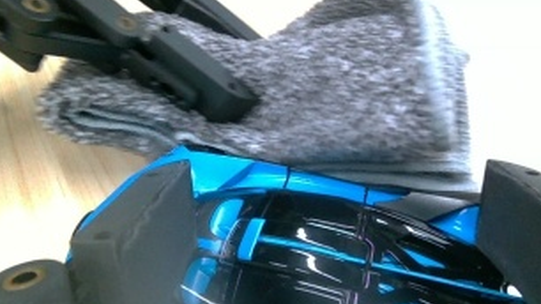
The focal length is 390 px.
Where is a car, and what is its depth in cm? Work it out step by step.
Pixel: (324, 274)
Opposite edges: (69, 259), (487, 259)
Span in the image = 487 − 69 = 418 px
Real span ≈ 8.0 cm
Depth = focal length × real span / span in the image = 390 × 8.0 / 418 = 7.5 cm
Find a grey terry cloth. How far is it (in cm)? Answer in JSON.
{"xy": [358, 117], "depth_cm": 11.4}
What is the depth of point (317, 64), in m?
0.128
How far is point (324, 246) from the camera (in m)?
0.084
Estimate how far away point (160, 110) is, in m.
0.129
